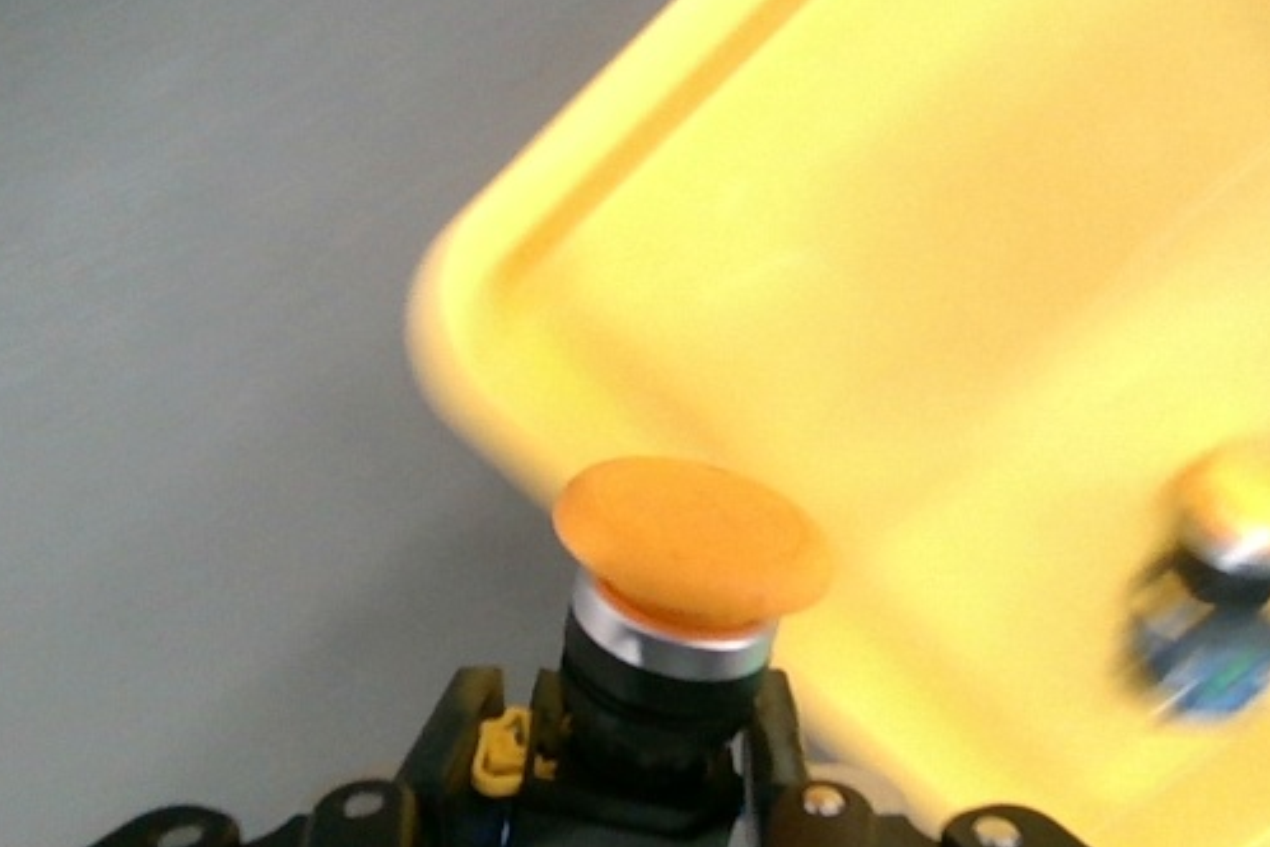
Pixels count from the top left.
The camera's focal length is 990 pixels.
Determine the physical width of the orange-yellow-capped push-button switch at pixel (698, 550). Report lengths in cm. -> around 3.9 centimeters
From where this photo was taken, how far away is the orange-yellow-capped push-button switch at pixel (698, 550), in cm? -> around 13.3 centimeters
